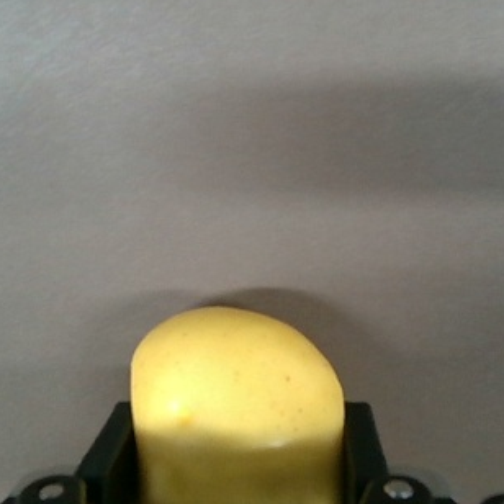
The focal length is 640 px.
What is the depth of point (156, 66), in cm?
15.1
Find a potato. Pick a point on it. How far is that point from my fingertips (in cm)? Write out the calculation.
Where the fingertips would meet: at (243, 464), depth ≈ 16.4 cm
Potato: at (233, 432), depth ≈ 12.9 cm
Forward = object depth − fingertip depth = 12.9 − 16.4 = -3.5 cm
Right of the fingertips ≈ 0.0 cm
Down from the fingertips ≈ -2.0 cm
Straight-line distance = √(forward² + right² + down²) = √((-3.5)² + 0.0² + (-2.0)²) = 4.0 cm
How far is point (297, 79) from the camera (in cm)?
15.1
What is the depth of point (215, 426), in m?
0.129
